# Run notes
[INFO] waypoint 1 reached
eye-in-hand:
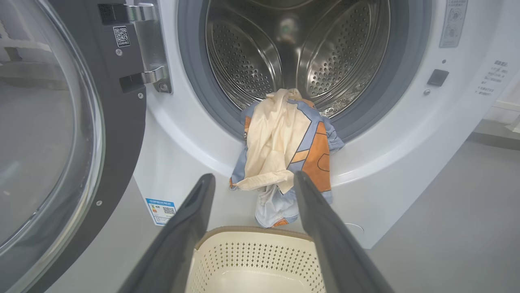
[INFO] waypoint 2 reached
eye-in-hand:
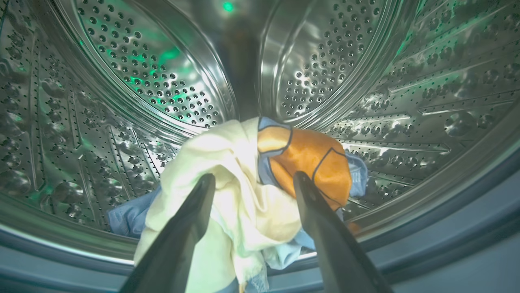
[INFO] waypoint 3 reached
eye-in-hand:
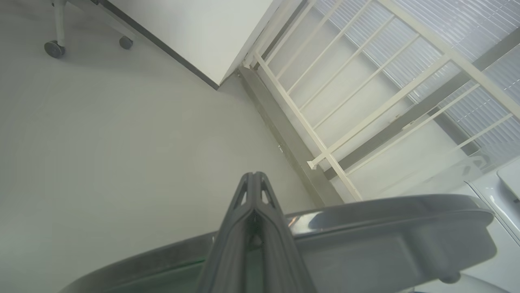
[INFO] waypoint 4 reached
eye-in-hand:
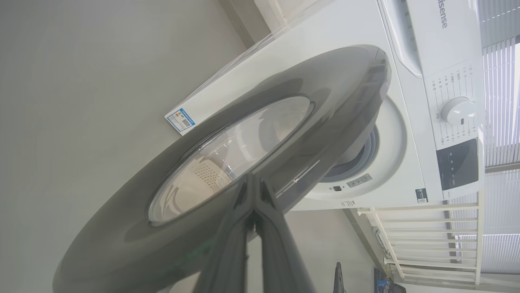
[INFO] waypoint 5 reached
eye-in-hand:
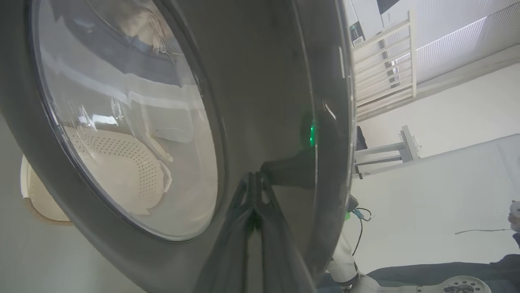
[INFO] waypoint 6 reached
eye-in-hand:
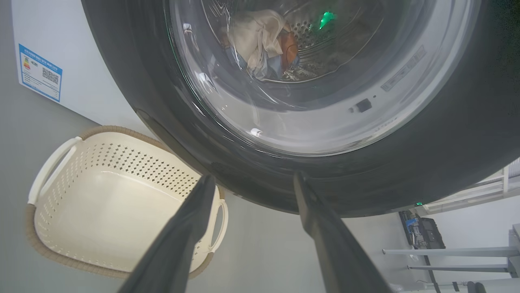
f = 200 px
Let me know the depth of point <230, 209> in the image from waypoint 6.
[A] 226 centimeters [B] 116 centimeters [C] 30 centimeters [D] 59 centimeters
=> [D]
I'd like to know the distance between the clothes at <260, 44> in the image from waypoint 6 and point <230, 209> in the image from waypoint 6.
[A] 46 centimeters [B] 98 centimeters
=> [A]
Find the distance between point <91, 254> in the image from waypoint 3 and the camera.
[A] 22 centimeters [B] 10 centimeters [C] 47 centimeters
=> [C]
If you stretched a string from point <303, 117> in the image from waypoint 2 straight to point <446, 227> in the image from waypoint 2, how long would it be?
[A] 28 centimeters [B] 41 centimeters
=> [A]
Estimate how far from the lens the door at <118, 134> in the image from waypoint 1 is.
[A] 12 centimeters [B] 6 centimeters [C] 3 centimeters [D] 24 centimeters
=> [D]
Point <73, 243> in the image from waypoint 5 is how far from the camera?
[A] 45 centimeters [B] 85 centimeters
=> [A]
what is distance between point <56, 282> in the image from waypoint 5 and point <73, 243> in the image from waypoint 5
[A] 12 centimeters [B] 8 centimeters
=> [B]
